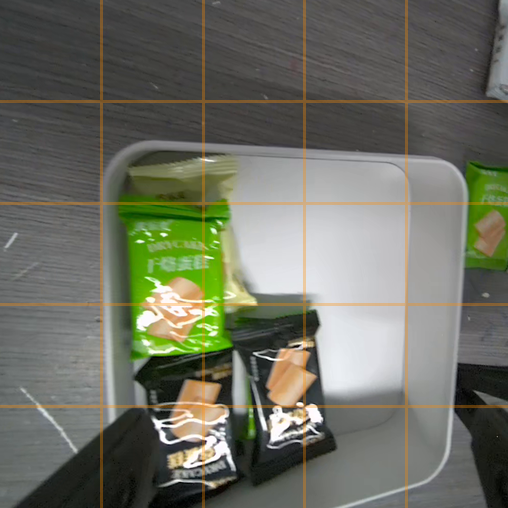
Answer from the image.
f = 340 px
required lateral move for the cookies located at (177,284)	left
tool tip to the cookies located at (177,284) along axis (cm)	8
